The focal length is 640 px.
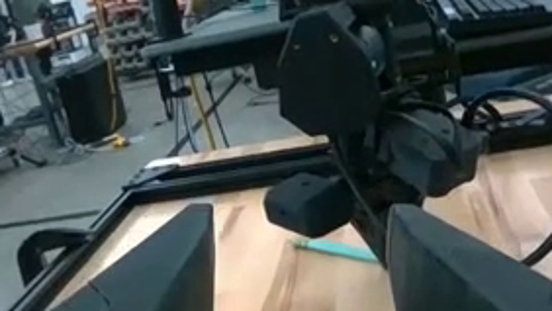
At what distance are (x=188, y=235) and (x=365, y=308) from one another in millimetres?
395

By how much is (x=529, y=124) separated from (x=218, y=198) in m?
0.340

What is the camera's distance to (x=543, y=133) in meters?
0.658

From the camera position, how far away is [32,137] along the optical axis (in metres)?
4.045

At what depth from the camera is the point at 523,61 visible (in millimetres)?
883

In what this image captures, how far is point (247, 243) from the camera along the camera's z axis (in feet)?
1.986

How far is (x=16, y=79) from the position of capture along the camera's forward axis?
3.914 meters

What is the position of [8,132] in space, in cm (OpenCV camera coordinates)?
(-170.9, -15.1, 396.1)

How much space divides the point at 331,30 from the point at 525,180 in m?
0.335

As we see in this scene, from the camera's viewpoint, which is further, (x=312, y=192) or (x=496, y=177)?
(x=496, y=177)

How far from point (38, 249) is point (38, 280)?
0.227ft

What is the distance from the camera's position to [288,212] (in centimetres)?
42.0

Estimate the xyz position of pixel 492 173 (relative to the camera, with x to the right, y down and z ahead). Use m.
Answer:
(0.207, 0.016, 0.623)

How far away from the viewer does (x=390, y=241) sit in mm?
105

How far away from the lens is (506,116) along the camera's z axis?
69.9 centimetres

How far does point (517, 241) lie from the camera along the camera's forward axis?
503 millimetres

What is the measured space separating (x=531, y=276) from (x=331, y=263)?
46.5 centimetres

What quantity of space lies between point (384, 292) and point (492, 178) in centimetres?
19.8

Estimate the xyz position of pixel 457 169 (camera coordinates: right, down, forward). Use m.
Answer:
(0.103, 0.007, 0.369)
